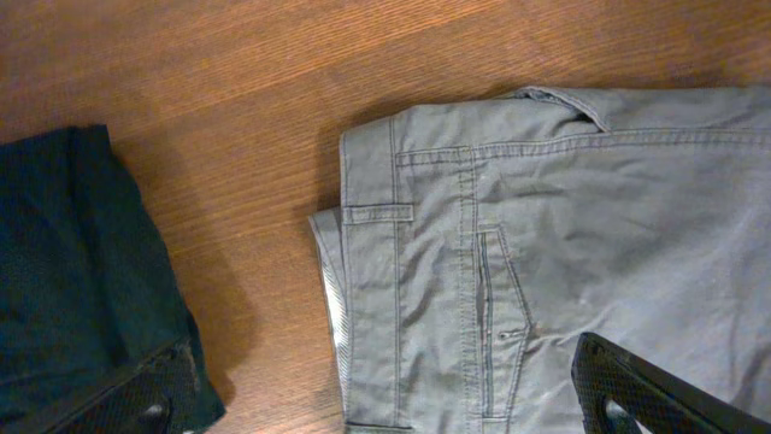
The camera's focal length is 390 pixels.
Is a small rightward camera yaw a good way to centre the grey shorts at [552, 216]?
yes
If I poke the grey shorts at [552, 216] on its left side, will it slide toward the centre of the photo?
no
